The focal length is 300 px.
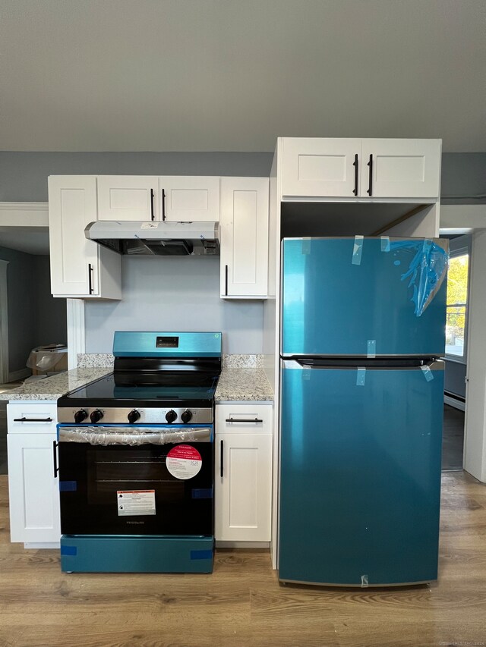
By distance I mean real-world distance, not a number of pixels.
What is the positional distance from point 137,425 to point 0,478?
1938mm

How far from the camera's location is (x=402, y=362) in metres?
1.50

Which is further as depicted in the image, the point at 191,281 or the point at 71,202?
the point at 191,281

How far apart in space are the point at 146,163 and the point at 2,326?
5.18m

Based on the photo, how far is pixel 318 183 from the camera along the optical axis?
157 cm

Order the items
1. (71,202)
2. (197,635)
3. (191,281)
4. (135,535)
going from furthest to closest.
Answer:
(191,281) → (71,202) → (135,535) → (197,635)

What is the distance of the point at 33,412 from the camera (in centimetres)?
174

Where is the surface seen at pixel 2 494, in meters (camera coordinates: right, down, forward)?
(-1.88, 1.34, 2.38)

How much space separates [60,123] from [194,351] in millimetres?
1833

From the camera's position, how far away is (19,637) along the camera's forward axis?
137 cm

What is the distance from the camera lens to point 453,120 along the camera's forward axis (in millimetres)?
2084

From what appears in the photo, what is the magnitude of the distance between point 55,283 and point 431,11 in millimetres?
2510

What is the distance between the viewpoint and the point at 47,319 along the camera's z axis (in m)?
6.83

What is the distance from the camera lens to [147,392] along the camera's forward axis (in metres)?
1.77

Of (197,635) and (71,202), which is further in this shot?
(71,202)

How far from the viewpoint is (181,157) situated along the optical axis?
243 cm

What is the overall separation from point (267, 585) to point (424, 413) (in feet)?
4.05

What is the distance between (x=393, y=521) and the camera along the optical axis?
155 centimetres

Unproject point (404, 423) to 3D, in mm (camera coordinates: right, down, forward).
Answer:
(802, 498, 1513)

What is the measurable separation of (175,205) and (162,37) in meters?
0.84

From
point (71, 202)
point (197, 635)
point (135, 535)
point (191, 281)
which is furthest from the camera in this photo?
point (191, 281)

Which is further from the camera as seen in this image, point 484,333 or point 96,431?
point 484,333

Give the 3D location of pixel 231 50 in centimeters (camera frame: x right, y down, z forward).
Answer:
(-6, -137, 153)
